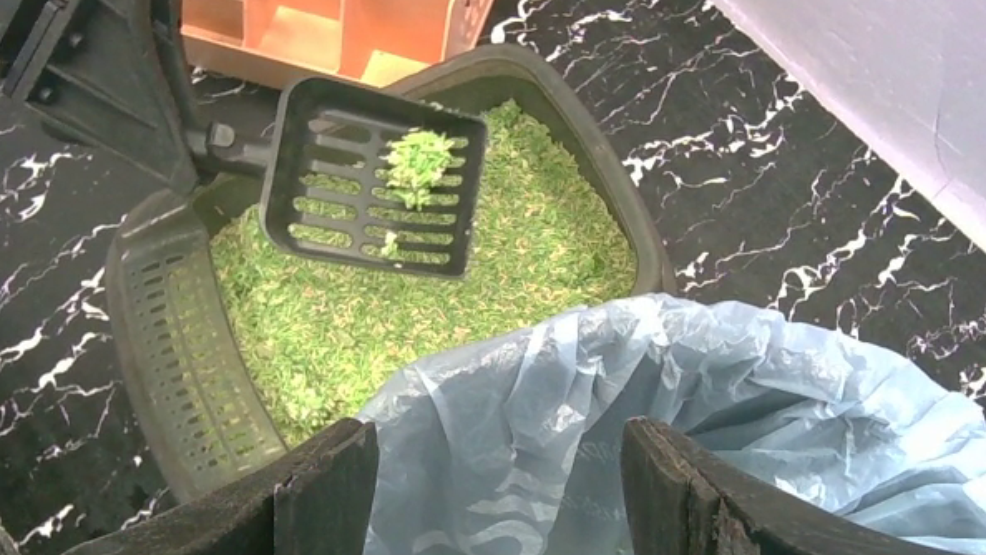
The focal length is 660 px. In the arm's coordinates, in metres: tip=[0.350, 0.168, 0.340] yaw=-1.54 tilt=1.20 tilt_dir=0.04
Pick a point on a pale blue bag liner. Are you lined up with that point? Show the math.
Pale blue bag liner: pixel (498, 510)
Going straight down, the gripper lands at: (487, 467)
Error right in the picture ≈ 0.004 m
Error up in the picture ≈ -0.012 m
Picture right, in the arm's axes = (cos(yaw), sin(yaw)) = (cos(-1.54), sin(-1.54)) = (0.031, -1.000)
Picture up, in the arm's axes = (-sin(yaw), cos(yaw)) = (1.000, 0.031)
Move = error right * picture right + error up * picture up = 0.004 * (0.031, -1.000) + (-0.012) * (1.000, 0.031) = (-0.012, -0.004) m
Target = tip + move = (0.350, 0.168) + (-0.012, -0.004) = (0.338, 0.164) m
Distance to move = sqrt((-0.012)^2 + (-0.004)^2) = 0.013 m
Lined up (within 0.02 m)? 0.013 < 0.02, so yes
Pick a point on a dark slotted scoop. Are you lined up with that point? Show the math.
Dark slotted scoop: pixel (351, 228)
Going straight down, the gripper lands at: (487, 467)
Error right in the picture ≈ -0.079 m
Error up in the picture ≈ 0.149 m
Picture right, in the arm's axes = (cos(yaw), sin(yaw)) = (cos(-1.54), sin(-1.54)) = (0.031, -1.000)
Picture up, in the arm's axes = (-sin(yaw), cos(yaw)) = (1.000, 0.031)
Move = error right * picture right + error up * picture up = -0.079 * (0.031, -1.000) + 0.149 * (1.000, 0.031) = (0.147, 0.084) m
Target = tip + move = (0.350, 0.168) + (0.147, 0.084) = (0.497, 0.252) m
Distance to move = sqrt(0.147^2 + 0.084^2) = 0.169 m
Lined up (within 0.02 m)? 0.169 >= 0.02, so no
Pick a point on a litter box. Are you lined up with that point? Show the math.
Litter box: pixel (200, 407)
Going straight down, the gripper lands at: (487, 467)
Error right in the picture ≈ -0.183 m
Error up in the picture ≈ 0.061 m
Picture right, in the arm's axes = (cos(yaw), sin(yaw)) = (cos(-1.54), sin(-1.54)) = (0.031, -1.000)
Picture up, in the arm's axes = (-sin(yaw), cos(yaw)) = (1.000, 0.031)
Move = error right * picture right + error up * picture up = -0.183 * (0.031, -1.000) + 0.061 * (1.000, 0.031) = (0.055, 0.185) m
Target = tip + move = (0.350, 0.168) + (0.055, 0.185) = (0.405, 0.353) m
Distance to move = sqrt(0.055^2 + 0.185^2) = 0.193 m
Lined up (within 0.02 m)? 0.193 >= 0.02, so no
